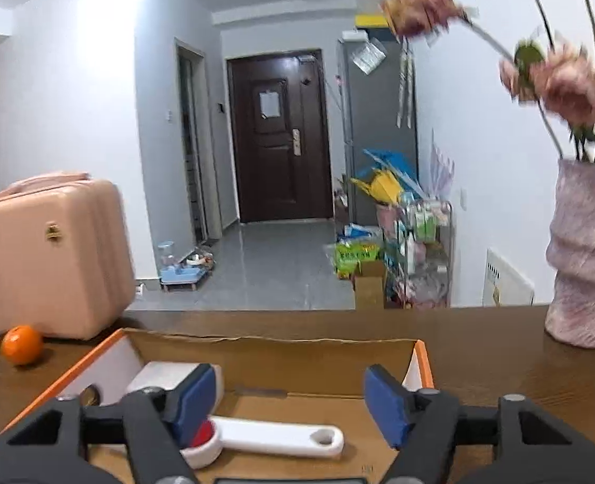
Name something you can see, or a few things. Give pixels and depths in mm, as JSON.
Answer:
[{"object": "pink vase", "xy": [593, 264], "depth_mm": 372}, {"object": "box", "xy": [291, 348], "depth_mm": 372}]

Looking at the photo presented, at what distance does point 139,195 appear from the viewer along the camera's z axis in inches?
106.10

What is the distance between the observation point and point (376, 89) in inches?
108.74

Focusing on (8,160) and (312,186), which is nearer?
(8,160)

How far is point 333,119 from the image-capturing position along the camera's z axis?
452.3cm

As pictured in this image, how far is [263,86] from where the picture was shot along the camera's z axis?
4.512m

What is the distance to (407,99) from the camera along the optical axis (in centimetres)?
274.6

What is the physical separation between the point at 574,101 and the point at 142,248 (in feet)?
9.594

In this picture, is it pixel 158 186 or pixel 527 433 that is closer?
pixel 527 433

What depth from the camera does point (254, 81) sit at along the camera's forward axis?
4507 millimetres

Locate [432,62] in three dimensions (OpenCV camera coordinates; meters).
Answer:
(0.794, -1.076, 2.054)

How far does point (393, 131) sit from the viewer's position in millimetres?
2830

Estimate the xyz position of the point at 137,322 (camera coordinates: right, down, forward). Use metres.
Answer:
(-0.262, 0.127, 0.590)

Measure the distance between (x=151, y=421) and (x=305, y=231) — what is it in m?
4.296

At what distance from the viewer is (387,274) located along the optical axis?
2.337 metres

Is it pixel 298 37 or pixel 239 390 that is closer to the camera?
pixel 239 390

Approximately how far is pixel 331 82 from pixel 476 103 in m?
3.272

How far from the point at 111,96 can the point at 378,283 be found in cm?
226.1
